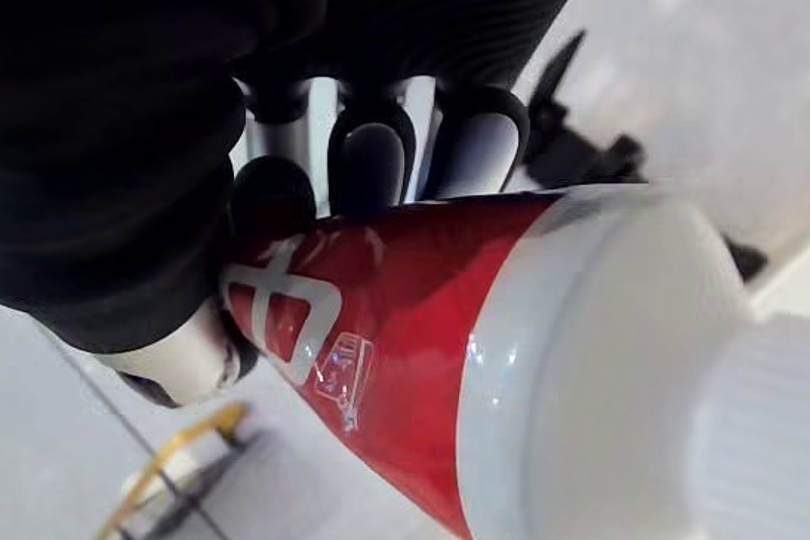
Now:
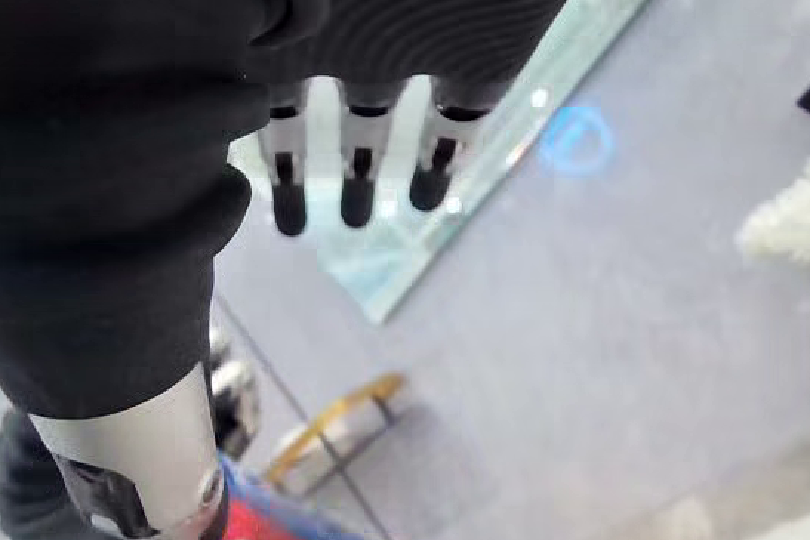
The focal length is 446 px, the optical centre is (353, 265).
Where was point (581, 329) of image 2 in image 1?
hidden
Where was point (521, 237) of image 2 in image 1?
hidden
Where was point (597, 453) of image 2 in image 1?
hidden
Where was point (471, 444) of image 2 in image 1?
[315, 459]
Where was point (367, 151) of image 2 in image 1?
on the gripper
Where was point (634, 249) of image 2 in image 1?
hidden
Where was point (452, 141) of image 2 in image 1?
on the gripper
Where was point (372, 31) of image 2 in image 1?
on the gripper
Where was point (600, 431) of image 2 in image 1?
hidden
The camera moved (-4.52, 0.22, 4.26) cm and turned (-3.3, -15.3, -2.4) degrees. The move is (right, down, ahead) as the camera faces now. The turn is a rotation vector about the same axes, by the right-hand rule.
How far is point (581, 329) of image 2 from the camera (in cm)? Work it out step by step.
In image 1: hidden, so can't triangulate
Estimated depth ≈ 43.4 cm
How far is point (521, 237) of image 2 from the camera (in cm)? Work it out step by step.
In image 1: hidden, so can't triangulate
Estimated depth ≈ 45.9 cm
